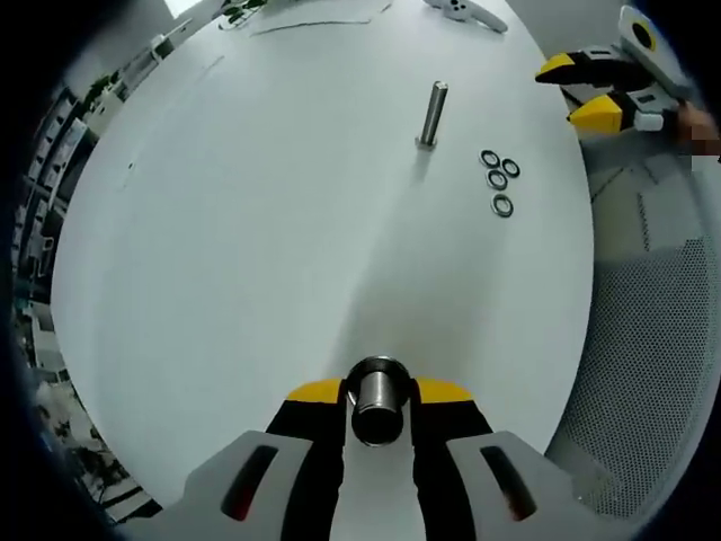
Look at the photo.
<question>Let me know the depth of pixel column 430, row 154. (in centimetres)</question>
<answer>16.6</answer>
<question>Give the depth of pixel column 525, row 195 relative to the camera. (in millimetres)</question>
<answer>160</answer>
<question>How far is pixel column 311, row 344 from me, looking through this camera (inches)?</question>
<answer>5.7</answer>
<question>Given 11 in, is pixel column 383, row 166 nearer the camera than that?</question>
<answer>Yes</answer>
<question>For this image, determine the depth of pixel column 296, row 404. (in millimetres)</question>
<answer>79</answer>
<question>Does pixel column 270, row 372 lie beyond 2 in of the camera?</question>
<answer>Yes</answer>
